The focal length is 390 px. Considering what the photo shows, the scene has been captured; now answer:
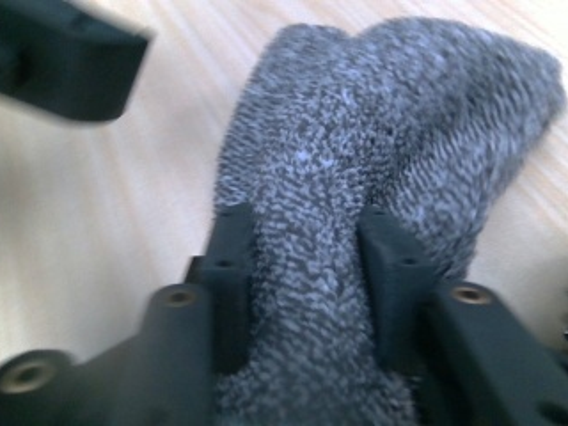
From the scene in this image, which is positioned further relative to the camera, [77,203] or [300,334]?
[77,203]

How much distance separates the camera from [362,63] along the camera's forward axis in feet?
0.312

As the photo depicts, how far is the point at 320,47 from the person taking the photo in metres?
0.114

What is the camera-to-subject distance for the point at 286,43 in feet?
0.405

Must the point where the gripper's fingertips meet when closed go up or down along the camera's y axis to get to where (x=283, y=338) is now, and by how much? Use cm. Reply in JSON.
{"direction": "down", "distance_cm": 1.7}

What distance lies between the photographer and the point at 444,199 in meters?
0.090

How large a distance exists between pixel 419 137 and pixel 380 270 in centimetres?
3.8

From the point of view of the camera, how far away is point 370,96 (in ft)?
0.296

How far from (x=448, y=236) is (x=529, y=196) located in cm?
6.2

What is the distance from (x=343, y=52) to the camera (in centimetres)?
10.1

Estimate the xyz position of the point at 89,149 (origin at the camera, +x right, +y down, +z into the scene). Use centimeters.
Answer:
(-8.4, -2.7, 16.2)

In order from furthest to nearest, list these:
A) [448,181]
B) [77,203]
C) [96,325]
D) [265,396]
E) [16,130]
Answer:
[16,130] → [77,203] → [96,325] → [448,181] → [265,396]

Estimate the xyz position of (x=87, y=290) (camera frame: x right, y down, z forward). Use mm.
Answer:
(-69, 27, 132)

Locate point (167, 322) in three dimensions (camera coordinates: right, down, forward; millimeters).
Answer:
(-18, 17, 59)

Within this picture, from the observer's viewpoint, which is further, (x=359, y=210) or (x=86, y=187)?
(x=86, y=187)

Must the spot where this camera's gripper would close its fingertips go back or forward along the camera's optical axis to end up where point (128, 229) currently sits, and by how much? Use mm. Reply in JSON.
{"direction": "forward", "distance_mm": 29}

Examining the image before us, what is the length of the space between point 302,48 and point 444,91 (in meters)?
0.046

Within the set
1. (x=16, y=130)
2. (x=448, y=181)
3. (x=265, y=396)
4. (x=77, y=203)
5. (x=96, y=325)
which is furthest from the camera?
(x=16, y=130)

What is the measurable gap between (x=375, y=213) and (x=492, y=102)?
41 mm

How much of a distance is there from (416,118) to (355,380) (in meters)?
0.059

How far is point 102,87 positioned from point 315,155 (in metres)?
0.046

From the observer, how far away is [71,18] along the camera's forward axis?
6.5 centimetres

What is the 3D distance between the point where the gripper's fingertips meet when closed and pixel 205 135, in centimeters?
7.0

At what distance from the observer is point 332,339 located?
0.071 metres

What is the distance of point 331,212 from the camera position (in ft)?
0.271

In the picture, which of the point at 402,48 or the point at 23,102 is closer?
the point at 23,102

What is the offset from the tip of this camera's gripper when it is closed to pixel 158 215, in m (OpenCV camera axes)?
(-0.051, -0.005, 0.030)
